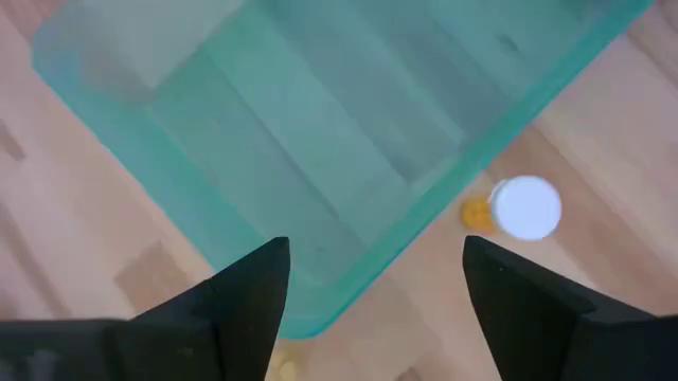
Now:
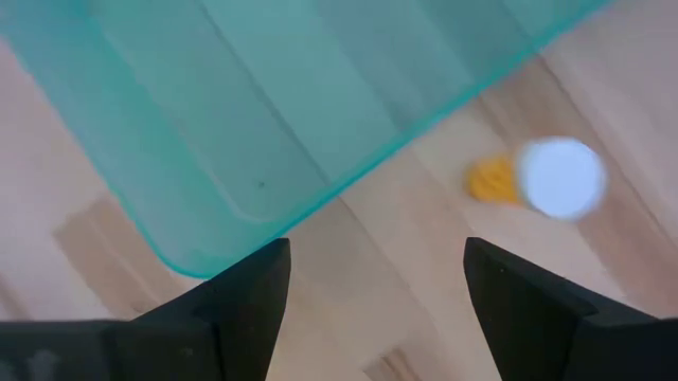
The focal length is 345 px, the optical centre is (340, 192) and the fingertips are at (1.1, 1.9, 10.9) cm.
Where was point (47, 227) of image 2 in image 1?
[110, 271]
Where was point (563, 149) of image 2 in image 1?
[528, 186]
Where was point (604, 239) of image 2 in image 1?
[593, 262]
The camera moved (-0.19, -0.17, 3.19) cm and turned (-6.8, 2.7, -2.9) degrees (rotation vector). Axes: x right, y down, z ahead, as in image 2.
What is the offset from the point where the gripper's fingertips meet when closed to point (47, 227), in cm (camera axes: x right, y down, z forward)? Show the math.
Match in image 1: (110, 271)
Lens distortion: small
Corrected for the turn = (110, 271) rotated by (6.8, -2.7, 2.9) degrees = (87, 219)
Shift in x = 87 - 47 = 40 px
Pixels from centre = 87 - 340 = -253 px
Depth = (focal length * move right - pixels from centre * move ahead) / shift = (345 * (-0.19) - (-253) * 3.19) / 40 = (-65.55 - (-807.07)) / 40 = 741.52 / 40 = 18.5 cm
Right of the camera ≈ -15.9 cm
Down from the camera ≈ 1.9 cm
From the fingertips = (right, down, depth) - fingertips = (-15.9, 1.9, 18.5) - (1.1, 1.9, 10.9) = (-17.0, 0.0, 7.6) cm
Is that point where the fingertips would close? no
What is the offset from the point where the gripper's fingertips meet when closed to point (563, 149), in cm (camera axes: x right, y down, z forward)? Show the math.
Match in image 1: (528, 186)
Lens distortion: small
Corrected for the turn = (528, 186) rotated by (6.8, -2.7, 2.9) degrees = (510, 154)
Shift in x = 510 - 563 = -53 px
Pixels from centre = 510 - 340 = 170 px
Depth = (focal length * move right - pixels from centre * move ahead) / shift = (345 * (-0.19) - 170 * 3.19) / (-53) = (-65.55 - 542.3) / (-53) = -607.85 / (-53) = 11.5 cm
Right of the camera = (x - centre x) * depth / focal length = (563 - 340) * 11.5 / 345 = 7.4 cm
Down from the camera = (y - centre y) * depth / focal length = (149 - 192) * 11.5 / 345 = -1.4 cm
From the fingertips = (right, down, depth) - fingertips = (7.4, -1.4, 11.5) - (1.1, 1.9, 10.9) = (6.3, -3.3, 0.6) cm
Is that point where the fingertips would close? no
